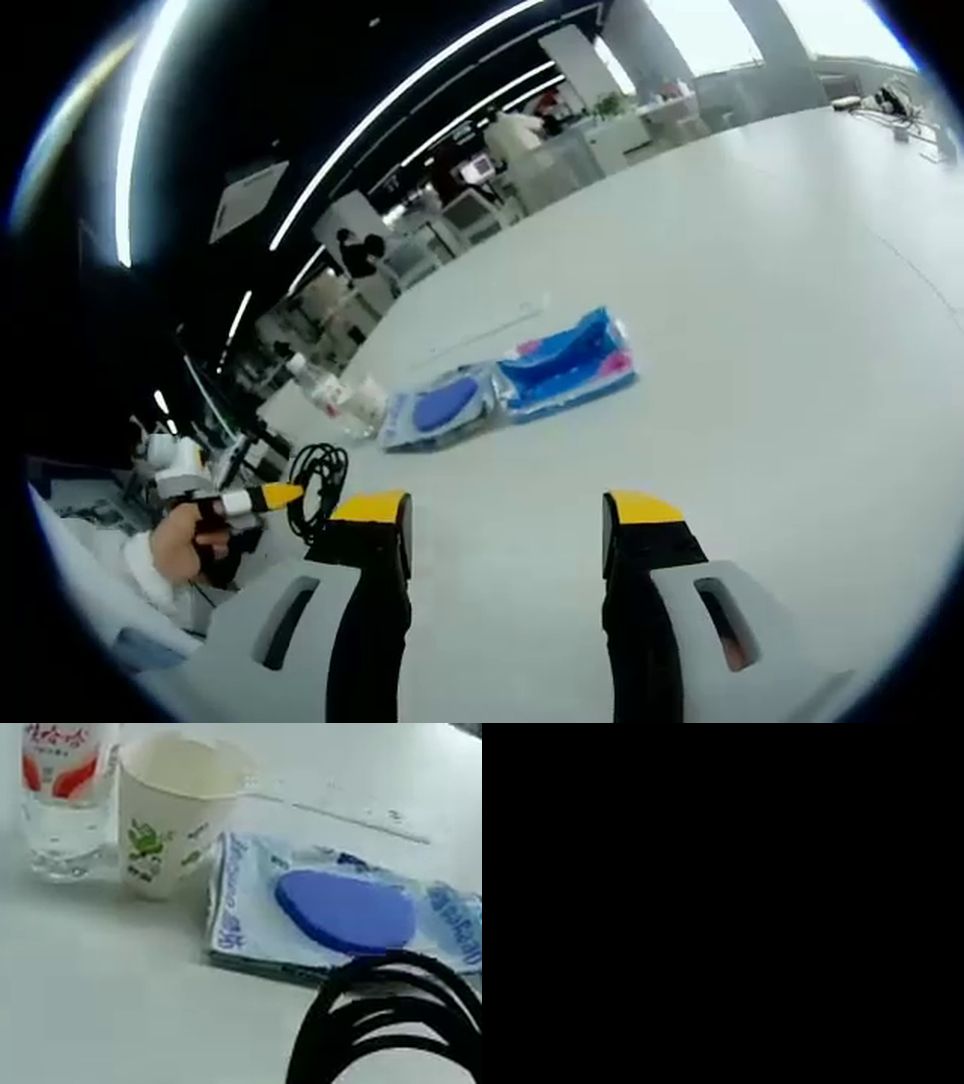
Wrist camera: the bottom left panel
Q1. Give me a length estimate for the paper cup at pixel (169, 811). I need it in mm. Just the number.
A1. 102

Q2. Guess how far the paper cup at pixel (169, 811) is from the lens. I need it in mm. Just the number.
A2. 224

